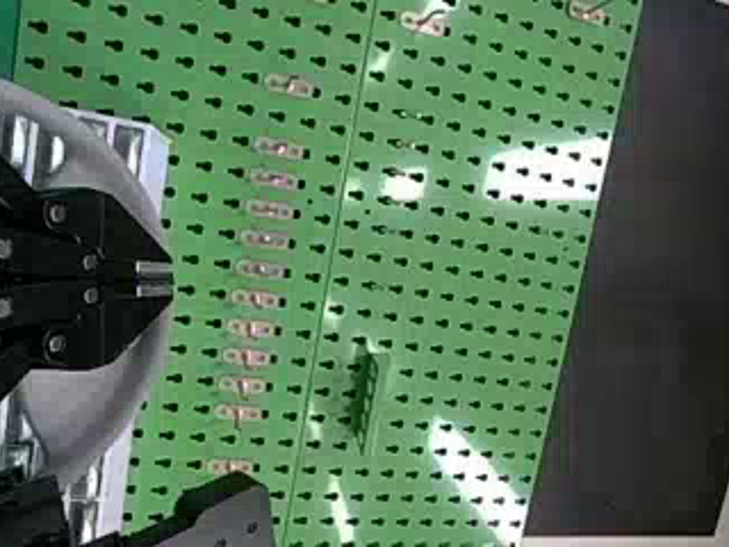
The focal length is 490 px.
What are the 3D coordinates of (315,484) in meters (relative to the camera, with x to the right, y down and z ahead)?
(-0.089, 0.384, 0.892)

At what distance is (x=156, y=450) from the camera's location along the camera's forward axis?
2.690 feet

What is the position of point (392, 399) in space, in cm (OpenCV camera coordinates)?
(5.3, 23.3, 90.3)

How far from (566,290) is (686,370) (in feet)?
1.480

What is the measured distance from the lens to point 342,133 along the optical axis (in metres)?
0.829

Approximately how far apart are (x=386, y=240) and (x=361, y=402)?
0.944 feet

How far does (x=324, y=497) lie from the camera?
904 millimetres

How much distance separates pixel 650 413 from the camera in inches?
44.77

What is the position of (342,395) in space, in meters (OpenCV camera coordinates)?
(-0.039, 0.219, 0.881)

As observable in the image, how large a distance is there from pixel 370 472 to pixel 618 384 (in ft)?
1.997

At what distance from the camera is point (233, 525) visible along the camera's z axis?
0.280 metres

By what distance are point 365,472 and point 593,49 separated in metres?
0.897

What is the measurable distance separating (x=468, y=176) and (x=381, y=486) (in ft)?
1.959

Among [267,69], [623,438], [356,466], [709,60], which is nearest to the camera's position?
[267,69]

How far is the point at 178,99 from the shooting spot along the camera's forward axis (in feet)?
2.483

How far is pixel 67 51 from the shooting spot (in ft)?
2.343

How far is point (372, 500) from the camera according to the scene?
0.922 metres

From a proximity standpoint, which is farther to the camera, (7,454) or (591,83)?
(591,83)

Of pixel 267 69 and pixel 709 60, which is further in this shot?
pixel 709 60

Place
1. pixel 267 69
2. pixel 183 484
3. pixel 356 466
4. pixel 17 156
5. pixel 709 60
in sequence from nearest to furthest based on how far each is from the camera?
pixel 17 156 → pixel 267 69 → pixel 183 484 → pixel 356 466 → pixel 709 60

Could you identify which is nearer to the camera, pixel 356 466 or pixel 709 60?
pixel 356 466

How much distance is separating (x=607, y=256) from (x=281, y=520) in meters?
0.840

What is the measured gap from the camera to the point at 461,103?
857mm
